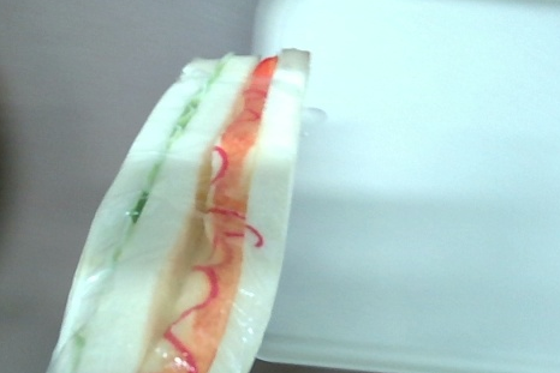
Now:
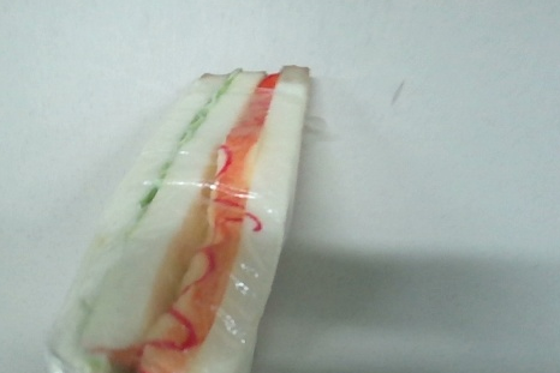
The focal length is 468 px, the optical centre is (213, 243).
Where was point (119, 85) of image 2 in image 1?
[443, 92]
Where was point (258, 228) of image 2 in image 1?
moved
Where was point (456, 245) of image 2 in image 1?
out of view
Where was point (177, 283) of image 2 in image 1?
moved
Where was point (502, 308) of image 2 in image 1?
out of view
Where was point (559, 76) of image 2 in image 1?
out of view
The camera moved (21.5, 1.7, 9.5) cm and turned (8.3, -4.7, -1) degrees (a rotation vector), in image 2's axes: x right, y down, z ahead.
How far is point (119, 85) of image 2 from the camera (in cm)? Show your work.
Same point in image 1: (443, 92)
Lens distortion: small
Without the rotation = (443, 92) rotated by (-8.3, 4.7, 1) degrees = (486, 163)
Shift in x = 486 - 119 = 367 px
Pixels from centre = 486 - 213 = 273 px
Depth = (focal length × move right - pixels from centre × move ahead) / shift = (468 × 21.5 - 273 × 9.5) / 367 = (10062 - 2593.5) / 367 = 7468.5 / 367 = 20.4 cm
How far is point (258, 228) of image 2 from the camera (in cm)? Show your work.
Same point in image 1: it moved, so can't triangulate
Estimated depth ≈ 12.9 cm
